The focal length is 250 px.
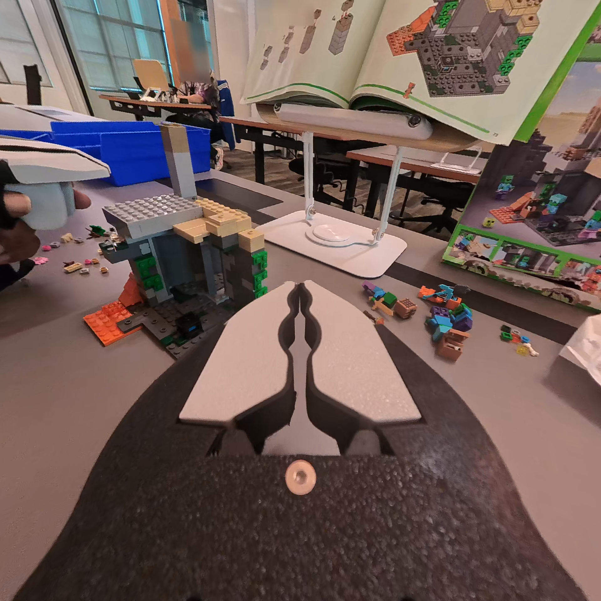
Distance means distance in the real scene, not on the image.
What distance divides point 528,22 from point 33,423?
485 mm

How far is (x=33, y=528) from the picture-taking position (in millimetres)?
126

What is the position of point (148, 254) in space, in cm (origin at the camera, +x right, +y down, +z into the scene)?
(-13.8, -4.1, 22.9)

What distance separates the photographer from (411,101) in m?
0.239

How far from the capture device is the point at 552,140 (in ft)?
0.900

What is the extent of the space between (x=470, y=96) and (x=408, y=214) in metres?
2.797

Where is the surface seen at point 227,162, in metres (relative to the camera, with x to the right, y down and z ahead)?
(-1.225, -2.302, 4.209)

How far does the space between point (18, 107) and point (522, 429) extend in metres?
1.992

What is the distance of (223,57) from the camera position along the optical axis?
462.1 centimetres

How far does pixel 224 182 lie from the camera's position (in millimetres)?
662

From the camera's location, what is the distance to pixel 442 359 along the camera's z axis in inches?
9.20

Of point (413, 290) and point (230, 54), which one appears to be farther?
point (230, 54)

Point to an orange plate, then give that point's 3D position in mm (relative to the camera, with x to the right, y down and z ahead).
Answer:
(109, 320), at (-180, 19, 237)

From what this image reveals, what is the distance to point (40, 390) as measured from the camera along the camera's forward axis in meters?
0.182

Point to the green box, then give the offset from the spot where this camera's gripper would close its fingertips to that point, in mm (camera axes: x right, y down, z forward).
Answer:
[533, 227], offset (288, -81, 167)

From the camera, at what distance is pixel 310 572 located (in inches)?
1.52

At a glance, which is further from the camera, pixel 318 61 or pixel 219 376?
pixel 318 61

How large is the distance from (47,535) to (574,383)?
0.381m

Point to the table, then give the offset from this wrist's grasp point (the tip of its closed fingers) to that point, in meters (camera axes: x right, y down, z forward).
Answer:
(48, 374), offset (-0.193, 0.065, 0.049)

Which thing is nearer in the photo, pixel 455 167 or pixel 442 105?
pixel 442 105
